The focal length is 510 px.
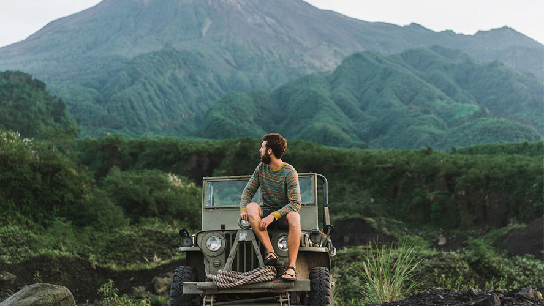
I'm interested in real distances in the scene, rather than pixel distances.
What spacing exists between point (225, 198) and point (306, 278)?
1964 mm

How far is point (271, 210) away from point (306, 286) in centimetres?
105

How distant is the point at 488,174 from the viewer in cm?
2200

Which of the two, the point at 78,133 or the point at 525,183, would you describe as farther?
the point at 78,133

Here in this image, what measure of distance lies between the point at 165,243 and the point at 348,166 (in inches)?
558

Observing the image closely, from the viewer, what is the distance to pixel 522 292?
657 centimetres

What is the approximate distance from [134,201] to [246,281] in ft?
49.9

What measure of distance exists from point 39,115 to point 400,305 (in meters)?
55.8

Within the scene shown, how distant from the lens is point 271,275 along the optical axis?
5.39m

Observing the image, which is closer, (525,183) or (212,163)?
(525,183)

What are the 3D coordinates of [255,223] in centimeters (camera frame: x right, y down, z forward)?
(-18, 77, 563)

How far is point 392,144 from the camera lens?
75.8 metres

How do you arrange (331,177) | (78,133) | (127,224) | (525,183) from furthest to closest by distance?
(78,133) > (331,177) > (525,183) > (127,224)

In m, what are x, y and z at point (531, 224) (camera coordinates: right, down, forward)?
(8.65, 2.38, 17.03)

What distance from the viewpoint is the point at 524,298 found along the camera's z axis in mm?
6414

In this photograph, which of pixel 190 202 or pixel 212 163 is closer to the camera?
pixel 190 202

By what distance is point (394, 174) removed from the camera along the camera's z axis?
26406 mm

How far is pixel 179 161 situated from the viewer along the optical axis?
32438 millimetres

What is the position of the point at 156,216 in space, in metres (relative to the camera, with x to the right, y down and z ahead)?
(-4.37, 2.40, 19.34)

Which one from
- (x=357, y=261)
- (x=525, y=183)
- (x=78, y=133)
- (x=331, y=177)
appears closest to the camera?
(x=357, y=261)

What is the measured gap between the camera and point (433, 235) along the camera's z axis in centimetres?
2116

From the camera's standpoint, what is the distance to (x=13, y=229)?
13367 millimetres

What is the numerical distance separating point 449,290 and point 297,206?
11.4 feet
